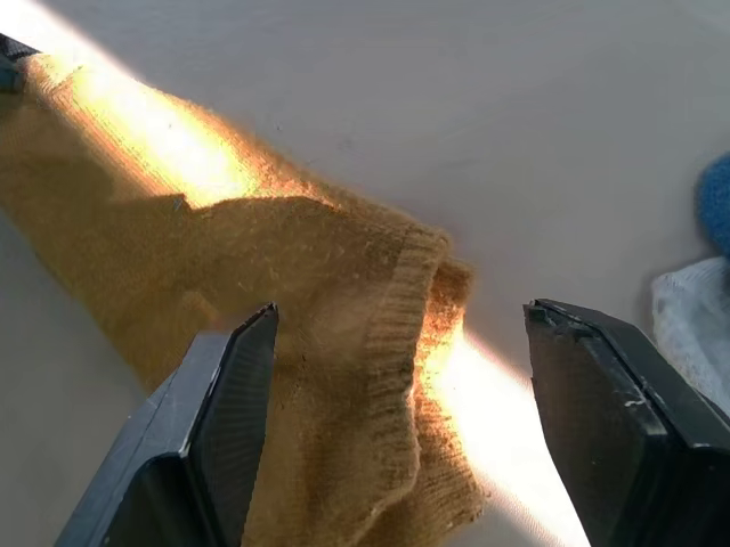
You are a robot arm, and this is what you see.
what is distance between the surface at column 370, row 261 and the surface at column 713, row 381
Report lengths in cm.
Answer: Around 10.4 centimetres.
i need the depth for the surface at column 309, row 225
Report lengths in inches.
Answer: Somewhere near 5.5 inches.
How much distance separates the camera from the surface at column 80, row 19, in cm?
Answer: Somewhere near 20.1 centimetres.
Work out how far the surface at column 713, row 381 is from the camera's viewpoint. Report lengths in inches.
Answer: Approximately 5.0 inches.
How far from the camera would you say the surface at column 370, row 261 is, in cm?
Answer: Depth: 13.1 centimetres.
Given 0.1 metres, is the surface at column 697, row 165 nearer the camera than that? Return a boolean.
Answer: False
